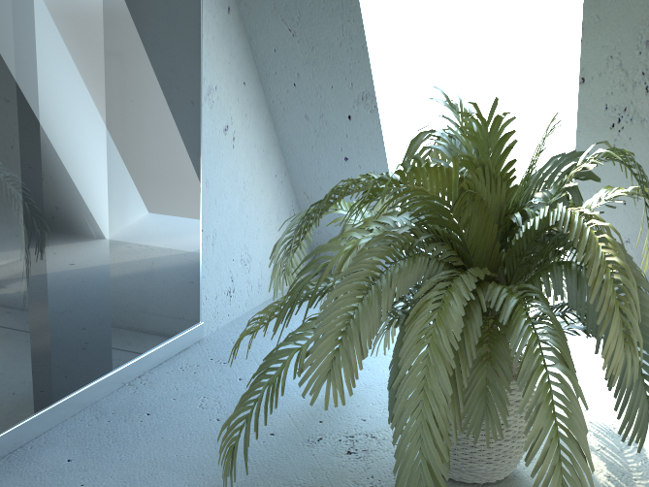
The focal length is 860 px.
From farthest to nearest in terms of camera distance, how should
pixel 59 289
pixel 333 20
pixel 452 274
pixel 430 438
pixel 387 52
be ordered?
pixel 387 52 > pixel 333 20 > pixel 59 289 > pixel 452 274 > pixel 430 438

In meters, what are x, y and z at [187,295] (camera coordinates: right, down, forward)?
(-0.43, 0.17, 2.75)

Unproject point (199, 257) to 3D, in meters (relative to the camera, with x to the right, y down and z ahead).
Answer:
(-0.40, 0.05, 2.79)

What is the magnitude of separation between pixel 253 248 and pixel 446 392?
1.69 meters

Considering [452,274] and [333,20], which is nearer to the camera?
[452,274]

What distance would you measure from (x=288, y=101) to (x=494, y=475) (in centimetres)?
161

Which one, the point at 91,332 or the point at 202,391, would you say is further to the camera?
the point at 202,391

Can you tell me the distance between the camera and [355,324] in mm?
1652

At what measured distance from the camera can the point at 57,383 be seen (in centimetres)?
219

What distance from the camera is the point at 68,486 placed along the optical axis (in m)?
1.90

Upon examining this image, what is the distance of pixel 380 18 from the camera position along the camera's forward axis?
285 cm

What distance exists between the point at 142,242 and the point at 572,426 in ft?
4.59

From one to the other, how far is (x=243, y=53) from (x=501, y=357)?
5.20 ft

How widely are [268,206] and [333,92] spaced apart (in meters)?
0.52

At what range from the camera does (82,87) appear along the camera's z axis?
215 cm

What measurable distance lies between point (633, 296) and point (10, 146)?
1347 mm

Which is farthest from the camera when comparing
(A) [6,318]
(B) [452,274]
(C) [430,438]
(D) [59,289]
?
(D) [59,289]

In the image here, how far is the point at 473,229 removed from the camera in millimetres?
1842

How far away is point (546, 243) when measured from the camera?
1.81m

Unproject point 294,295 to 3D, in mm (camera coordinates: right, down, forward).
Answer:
(-63, 110, 1817)

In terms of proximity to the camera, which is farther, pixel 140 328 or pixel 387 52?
pixel 387 52

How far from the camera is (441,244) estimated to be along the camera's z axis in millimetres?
1860

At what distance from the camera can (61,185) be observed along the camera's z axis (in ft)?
6.94
